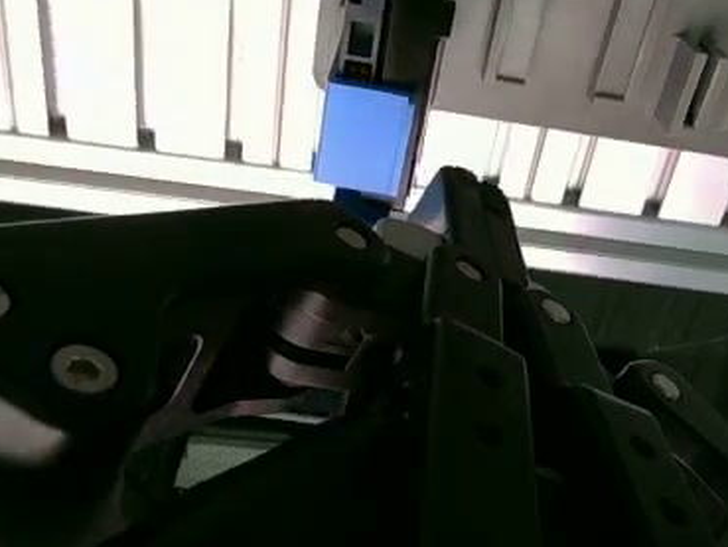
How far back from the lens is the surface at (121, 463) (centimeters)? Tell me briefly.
The surface at (121, 463) sits 7.6 centimeters from the camera.
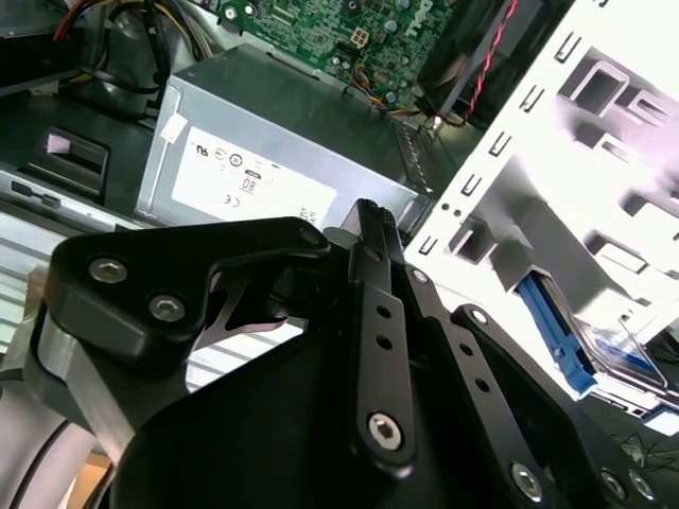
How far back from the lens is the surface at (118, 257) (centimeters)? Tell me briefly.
The surface at (118, 257) sits 7.8 centimeters from the camera.
